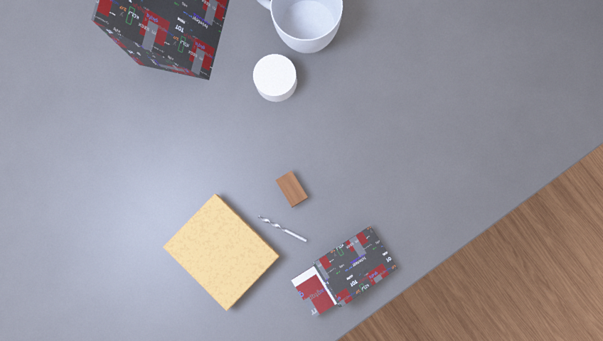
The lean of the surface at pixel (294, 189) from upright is 90 deg.
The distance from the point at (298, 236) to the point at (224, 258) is 9cm.
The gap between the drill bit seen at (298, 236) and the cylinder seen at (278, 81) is 14cm.
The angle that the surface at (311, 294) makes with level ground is 0 deg.
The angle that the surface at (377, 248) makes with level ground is 19 deg.
